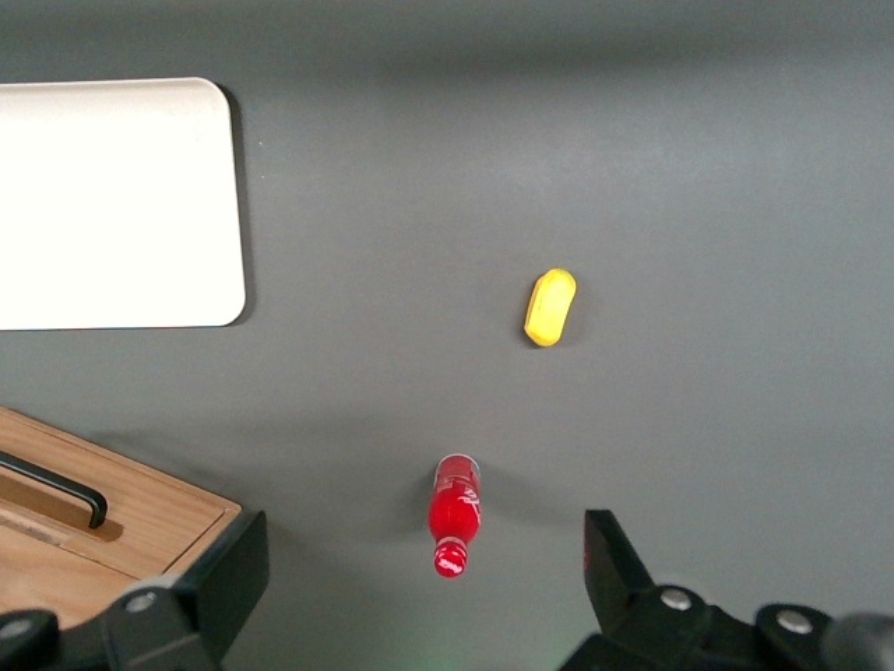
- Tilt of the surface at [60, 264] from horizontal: 0 degrees
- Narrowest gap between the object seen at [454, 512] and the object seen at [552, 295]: 155 millimeters
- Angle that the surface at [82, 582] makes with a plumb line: 10 degrees
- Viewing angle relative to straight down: 9 degrees
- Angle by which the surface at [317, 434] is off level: 0 degrees
